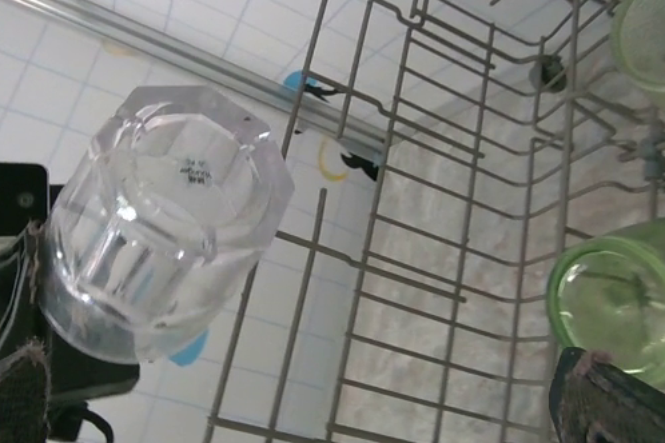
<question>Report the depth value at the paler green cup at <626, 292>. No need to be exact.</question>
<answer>9 in</answer>
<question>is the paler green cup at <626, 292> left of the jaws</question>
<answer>no</answer>
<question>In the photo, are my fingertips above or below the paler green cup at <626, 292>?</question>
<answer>below</answer>
